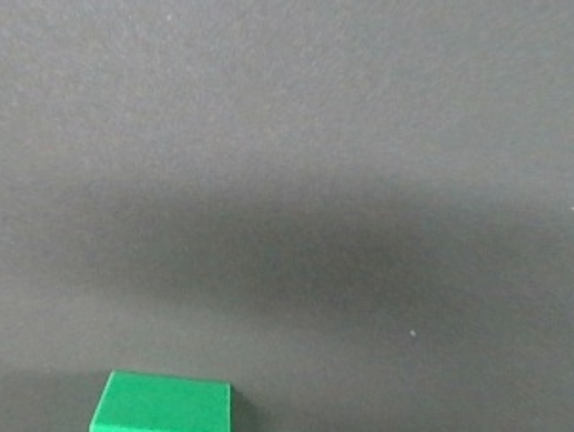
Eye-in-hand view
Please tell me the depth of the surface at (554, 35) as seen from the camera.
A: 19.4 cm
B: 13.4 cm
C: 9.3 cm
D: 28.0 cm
A: 19.4 cm
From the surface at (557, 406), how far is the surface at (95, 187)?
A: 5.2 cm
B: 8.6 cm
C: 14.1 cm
C: 14.1 cm
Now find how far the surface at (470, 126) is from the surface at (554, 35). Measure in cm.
2.8 cm
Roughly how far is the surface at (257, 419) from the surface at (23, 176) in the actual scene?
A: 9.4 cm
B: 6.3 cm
A: 9.4 cm
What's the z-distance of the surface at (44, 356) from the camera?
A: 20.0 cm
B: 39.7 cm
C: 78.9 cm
A: 20.0 cm
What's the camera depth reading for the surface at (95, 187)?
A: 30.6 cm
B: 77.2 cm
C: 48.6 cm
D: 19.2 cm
D: 19.2 cm
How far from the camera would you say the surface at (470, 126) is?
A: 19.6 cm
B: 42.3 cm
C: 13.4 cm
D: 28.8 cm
A: 19.6 cm
